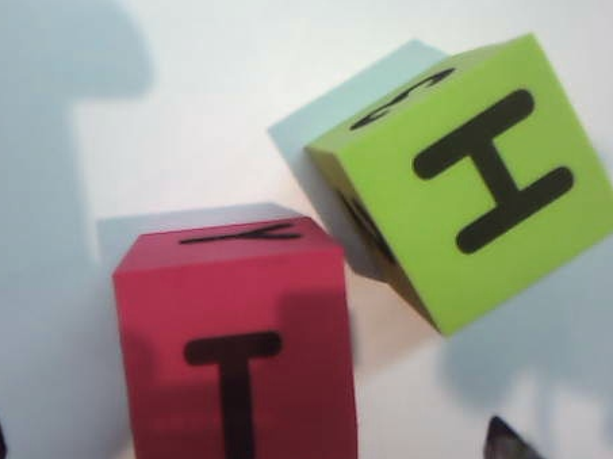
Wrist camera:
For an arm entering from the left edge of the camera's view, which of the green block at column 471, row 180 or the pinkish-red block at column 233, row 322 is first in line?
the pinkish-red block
Once the image is turned upside down by a half-turn rotation, is the pinkish-red block at column 233, row 322 on the right or left of the green block at column 471, row 180?
right
